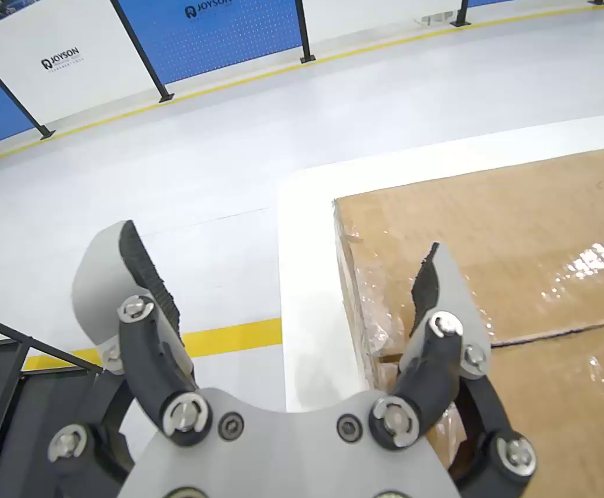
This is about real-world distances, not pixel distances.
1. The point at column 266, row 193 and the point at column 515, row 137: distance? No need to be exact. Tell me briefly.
About 1.2 m.
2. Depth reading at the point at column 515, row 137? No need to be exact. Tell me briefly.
Somewhere near 0.4 m.
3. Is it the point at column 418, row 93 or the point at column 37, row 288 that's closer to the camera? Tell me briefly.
The point at column 37, row 288, I think.
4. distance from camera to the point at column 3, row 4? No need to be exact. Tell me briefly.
Somewhere near 1.8 m.
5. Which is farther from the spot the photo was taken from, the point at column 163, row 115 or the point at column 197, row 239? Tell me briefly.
The point at column 163, row 115 is the farther one.
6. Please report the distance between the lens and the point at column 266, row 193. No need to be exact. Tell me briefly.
About 1.5 m from the camera.
